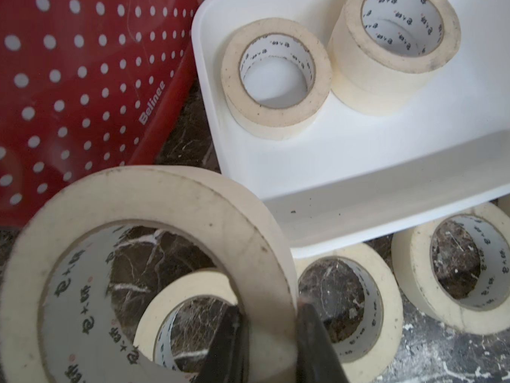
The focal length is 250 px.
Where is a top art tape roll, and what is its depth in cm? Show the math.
Location: (273, 37)
Edges: (225, 50), (322, 104)
Size in pixels = sqrt((322 - 225)**2 + (104 - 50)**2) = 111 px
Actual size ~ 11.4 cm
Distance = focal length * actual size / size in pixels = 250 * 11.4 / 111 = 25.7 cm
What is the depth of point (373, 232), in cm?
19.9
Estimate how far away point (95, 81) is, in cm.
16.9
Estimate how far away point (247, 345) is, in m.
0.083
